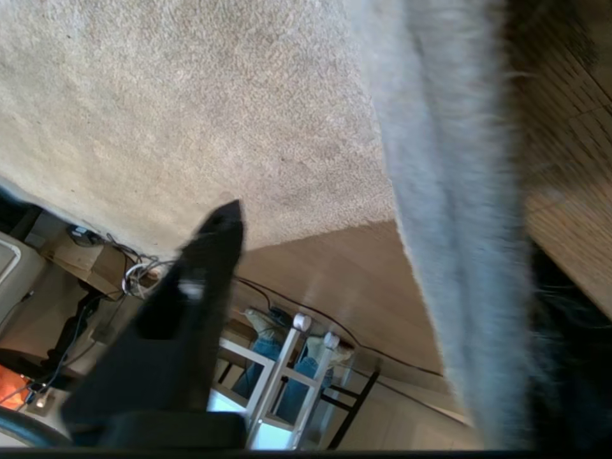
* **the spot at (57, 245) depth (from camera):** 1488 millimeters.
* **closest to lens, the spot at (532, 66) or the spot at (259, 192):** The spot at (532, 66).
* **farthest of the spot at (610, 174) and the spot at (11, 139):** The spot at (11, 139).
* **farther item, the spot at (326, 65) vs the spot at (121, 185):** The spot at (121, 185).
